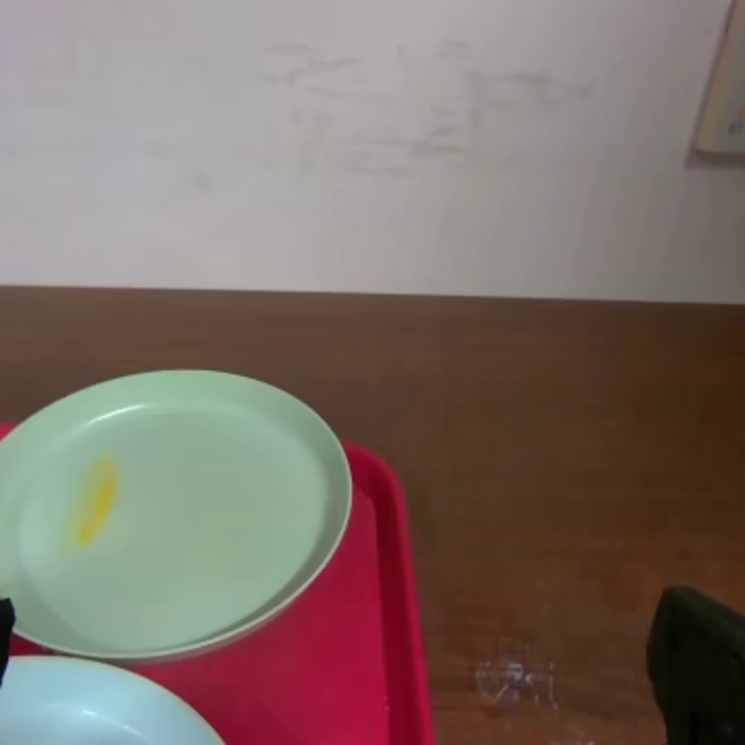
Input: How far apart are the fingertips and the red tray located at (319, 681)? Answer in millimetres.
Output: about 197 mm
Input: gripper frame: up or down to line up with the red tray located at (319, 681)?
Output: down
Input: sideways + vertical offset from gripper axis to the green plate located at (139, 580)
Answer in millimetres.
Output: 87 mm left, 145 mm down
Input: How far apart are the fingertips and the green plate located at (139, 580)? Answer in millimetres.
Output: about 239 mm
